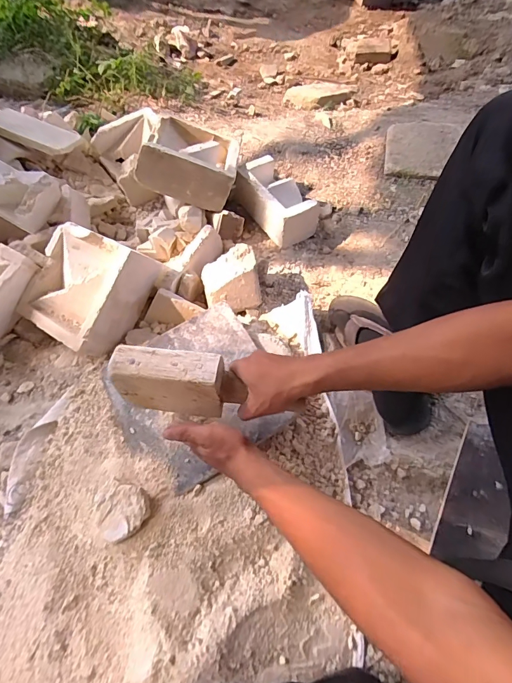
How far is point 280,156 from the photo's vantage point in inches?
38.91

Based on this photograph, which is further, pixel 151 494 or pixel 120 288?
pixel 120 288

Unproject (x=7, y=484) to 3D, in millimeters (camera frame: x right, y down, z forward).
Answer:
(-366, 201, 649)

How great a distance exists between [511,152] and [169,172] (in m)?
0.622

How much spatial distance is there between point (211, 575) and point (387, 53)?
2.121m

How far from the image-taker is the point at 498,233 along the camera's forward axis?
40.7 cm

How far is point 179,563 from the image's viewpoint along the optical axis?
1.850 ft

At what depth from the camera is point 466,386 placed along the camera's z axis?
0.402 m

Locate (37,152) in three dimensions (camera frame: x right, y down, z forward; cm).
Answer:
(-54.0, -47.6, 93.3)

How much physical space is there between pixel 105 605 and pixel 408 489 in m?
0.445

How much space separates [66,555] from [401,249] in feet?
2.642

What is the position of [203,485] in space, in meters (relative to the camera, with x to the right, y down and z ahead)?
(-0.071, 0.194, 0.605)

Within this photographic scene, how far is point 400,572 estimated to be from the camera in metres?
0.321

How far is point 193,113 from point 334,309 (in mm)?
827

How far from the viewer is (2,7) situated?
1.279 meters

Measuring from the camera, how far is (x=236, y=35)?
6.010 ft

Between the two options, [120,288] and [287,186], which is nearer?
[120,288]

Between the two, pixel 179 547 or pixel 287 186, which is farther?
pixel 287 186

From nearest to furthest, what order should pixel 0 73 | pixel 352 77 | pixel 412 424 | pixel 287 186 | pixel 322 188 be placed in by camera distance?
pixel 412 424 → pixel 287 186 → pixel 322 188 → pixel 0 73 → pixel 352 77

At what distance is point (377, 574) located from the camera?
321 millimetres

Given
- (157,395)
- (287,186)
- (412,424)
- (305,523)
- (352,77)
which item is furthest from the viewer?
(352,77)

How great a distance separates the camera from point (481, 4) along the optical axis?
1.406 meters

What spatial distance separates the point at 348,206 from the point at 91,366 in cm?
65.8
